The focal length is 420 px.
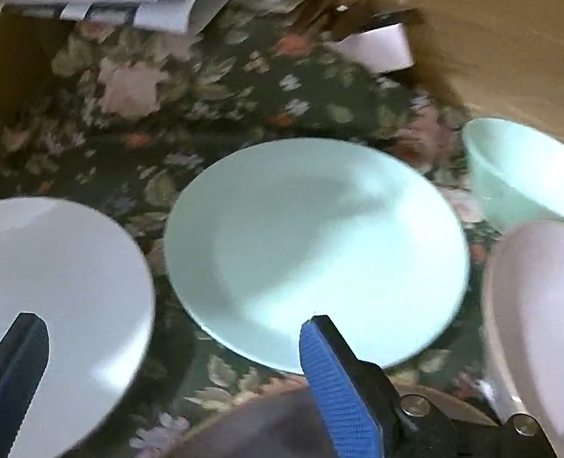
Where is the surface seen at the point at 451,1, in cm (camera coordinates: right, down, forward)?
(15.8, -18.7, 29.8)

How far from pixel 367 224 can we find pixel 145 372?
0.548 ft

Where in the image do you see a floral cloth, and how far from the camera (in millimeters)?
[156, 122], 316 millimeters

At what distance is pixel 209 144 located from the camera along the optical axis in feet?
1.07

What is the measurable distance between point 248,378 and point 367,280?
3.64 inches

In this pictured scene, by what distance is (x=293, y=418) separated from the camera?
16.3 centimetres

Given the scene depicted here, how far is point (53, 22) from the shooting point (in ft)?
1.08

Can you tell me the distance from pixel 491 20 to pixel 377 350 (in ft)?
0.94

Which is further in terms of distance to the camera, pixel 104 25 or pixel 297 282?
pixel 104 25

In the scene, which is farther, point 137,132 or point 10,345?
point 137,132

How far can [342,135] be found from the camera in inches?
12.26

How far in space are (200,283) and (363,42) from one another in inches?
8.25

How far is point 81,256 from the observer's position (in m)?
0.23

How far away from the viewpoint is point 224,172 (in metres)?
0.29

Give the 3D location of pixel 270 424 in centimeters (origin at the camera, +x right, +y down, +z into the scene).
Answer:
(-0.1, 8.1, 16.0)

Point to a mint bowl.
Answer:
(533,176)

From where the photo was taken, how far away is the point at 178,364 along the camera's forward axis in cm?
19.5

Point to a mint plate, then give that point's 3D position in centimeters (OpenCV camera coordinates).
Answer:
(318, 250), at (2.3, 1.3, 25.8)

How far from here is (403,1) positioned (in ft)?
1.04

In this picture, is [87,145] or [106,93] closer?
[106,93]
